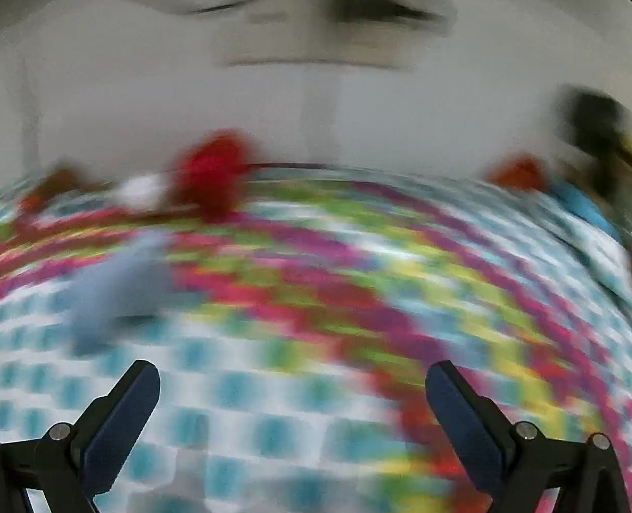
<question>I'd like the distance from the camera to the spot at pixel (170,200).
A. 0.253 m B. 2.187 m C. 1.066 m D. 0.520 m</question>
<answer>A. 0.253 m</answer>
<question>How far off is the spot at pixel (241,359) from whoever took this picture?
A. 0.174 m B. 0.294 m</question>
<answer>A. 0.174 m</answer>
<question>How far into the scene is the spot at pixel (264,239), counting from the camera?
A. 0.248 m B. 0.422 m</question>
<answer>A. 0.248 m</answer>
